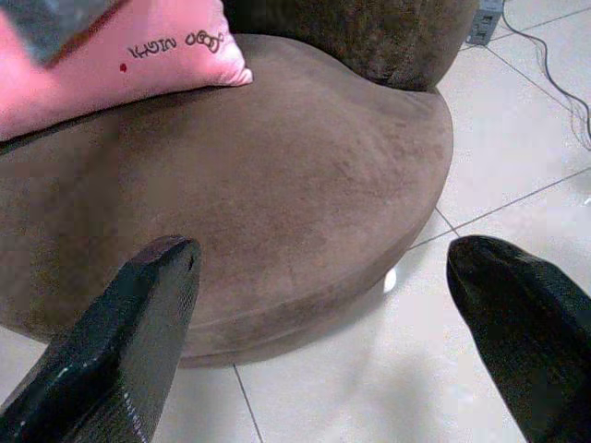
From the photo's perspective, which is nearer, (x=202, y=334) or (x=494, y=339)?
(x=494, y=339)

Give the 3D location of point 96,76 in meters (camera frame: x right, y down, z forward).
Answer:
(-0.237, -0.161, 0.438)

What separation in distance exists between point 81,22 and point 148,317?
45.6cm

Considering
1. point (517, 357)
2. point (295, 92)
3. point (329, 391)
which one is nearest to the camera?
point (517, 357)

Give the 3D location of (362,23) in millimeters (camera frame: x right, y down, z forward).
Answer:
(90, -263, 519)

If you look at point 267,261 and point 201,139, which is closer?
point 267,261

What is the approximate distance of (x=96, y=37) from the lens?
1.369ft

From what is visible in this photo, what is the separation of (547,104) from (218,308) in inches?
44.84

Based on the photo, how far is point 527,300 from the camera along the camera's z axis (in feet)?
0.231

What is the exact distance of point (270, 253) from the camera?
15.00 inches

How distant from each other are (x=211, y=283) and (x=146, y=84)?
276mm

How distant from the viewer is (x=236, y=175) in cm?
41.5

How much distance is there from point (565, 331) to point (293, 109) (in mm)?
458

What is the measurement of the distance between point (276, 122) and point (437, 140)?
0.707 ft

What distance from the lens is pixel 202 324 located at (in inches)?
14.41

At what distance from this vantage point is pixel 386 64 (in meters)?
0.533

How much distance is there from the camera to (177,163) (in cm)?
42.1

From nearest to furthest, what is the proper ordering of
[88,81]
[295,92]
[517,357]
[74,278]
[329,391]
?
[517,357] < [74,278] < [88,81] < [295,92] < [329,391]

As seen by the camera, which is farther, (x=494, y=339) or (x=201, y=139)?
(x=201, y=139)

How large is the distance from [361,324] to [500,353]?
0.678m

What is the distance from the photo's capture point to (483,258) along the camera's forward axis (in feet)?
0.280

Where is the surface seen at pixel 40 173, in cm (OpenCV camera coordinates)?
(-28.4, -4.3, 41.0)

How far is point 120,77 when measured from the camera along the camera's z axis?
0.451 m
